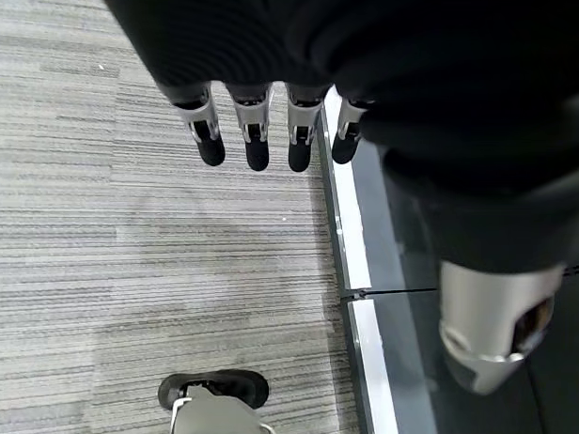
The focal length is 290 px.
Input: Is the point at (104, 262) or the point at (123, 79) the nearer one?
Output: the point at (104, 262)
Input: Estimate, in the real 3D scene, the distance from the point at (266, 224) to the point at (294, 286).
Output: approximately 15.1 cm
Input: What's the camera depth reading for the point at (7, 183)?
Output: approximately 57.6 cm
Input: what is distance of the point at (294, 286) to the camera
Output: approximately 63.4 cm
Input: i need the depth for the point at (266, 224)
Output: approximately 67.0 cm
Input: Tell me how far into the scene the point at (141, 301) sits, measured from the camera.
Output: approximately 55.5 cm
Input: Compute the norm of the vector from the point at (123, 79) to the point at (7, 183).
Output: approximately 32.8 cm
